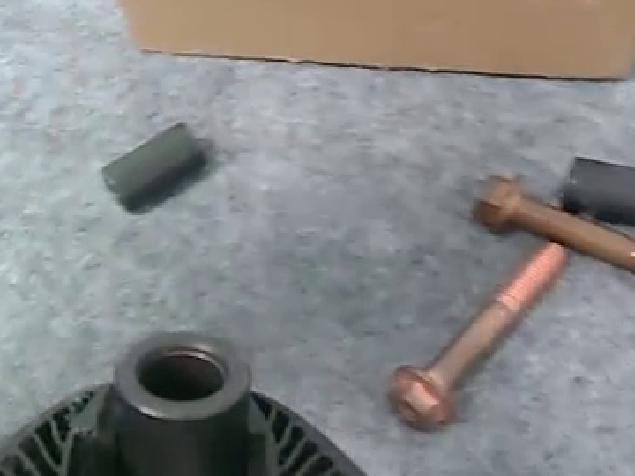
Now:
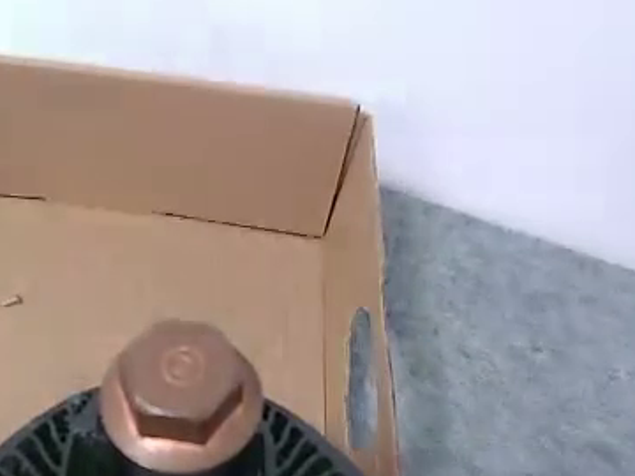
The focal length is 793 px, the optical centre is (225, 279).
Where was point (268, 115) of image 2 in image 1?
out of view
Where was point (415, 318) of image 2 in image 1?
out of view
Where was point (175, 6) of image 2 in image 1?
out of view
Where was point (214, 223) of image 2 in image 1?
out of view
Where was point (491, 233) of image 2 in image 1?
out of view
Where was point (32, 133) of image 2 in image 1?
out of view
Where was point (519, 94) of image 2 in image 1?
out of view
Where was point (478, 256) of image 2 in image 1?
out of view
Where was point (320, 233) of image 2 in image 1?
out of view
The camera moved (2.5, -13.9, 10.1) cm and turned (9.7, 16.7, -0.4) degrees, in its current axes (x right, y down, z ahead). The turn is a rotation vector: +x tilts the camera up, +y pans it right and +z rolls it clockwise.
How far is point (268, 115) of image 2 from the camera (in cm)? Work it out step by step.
Same point in image 1: out of view, so can't triangulate
Depth ≈ 29.0 cm
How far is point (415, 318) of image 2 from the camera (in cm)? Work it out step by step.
Same point in image 1: out of view, so can't triangulate
Depth ≈ 31.4 cm
